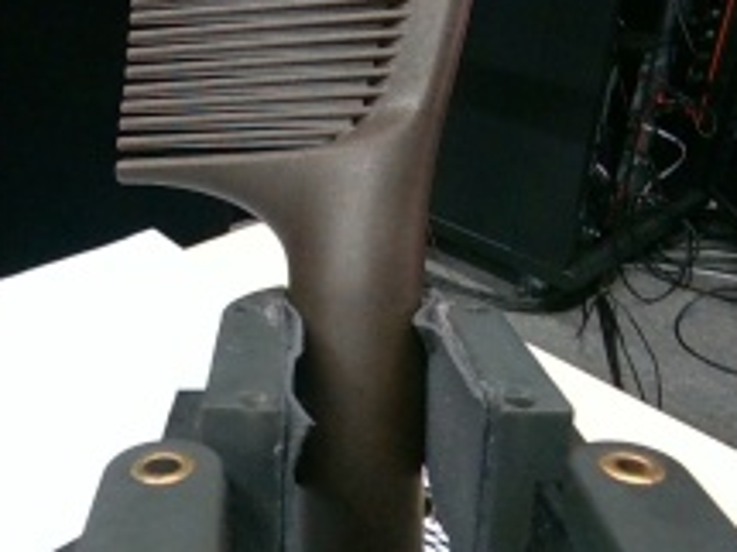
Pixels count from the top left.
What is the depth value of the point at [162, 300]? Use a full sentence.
The range from the camera to the point at [162, 300] is 37.7 cm.
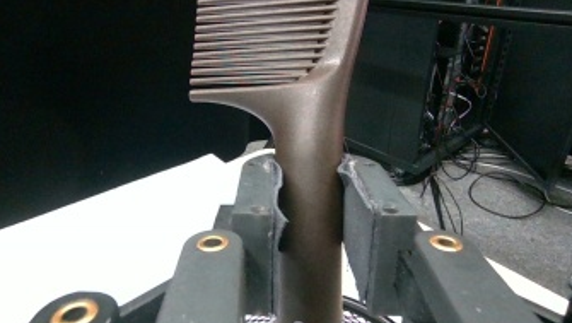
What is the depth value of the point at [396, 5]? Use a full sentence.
The range from the camera to the point at [396, 5] is 96.7 cm.
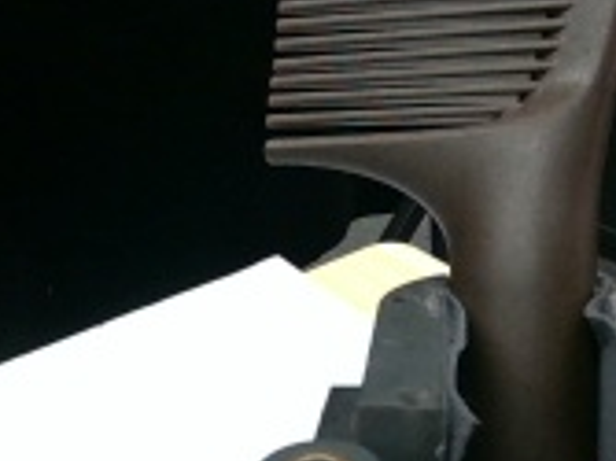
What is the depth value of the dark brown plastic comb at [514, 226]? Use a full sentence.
The range from the camera to the dark brown plastic comb at [514, 226] is 7.9 cm.
